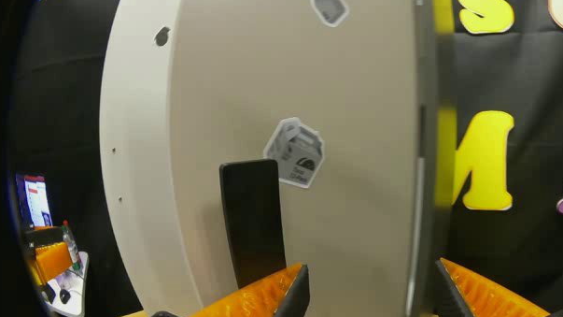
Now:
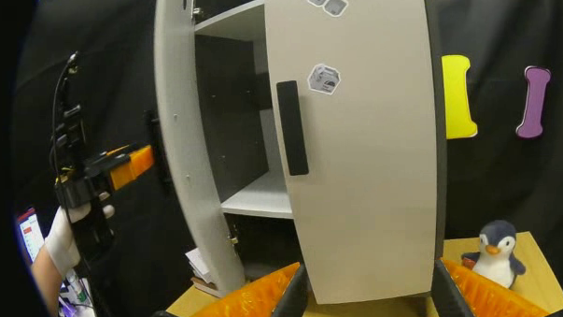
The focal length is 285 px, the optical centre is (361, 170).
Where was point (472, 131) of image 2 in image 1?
[506, 203]
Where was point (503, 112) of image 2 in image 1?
[545, 183]
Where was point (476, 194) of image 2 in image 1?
[501, 272]
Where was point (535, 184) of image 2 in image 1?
out of view
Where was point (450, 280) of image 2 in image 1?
on the gripper
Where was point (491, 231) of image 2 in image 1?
out of view
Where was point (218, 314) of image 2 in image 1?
on the gripper
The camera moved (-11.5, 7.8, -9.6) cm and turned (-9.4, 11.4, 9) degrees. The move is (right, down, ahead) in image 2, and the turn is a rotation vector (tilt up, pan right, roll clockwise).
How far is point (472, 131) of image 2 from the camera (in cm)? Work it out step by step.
Same point in image 1: (506, 203)
Lens distortion: too large to triangulate
Depth ≈ 92.4 cm
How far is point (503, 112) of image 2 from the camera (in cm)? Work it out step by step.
Same point in image 1: (545, 183)
Lens distortion: too large to triangulate
Depth ≈ 88.9 cm
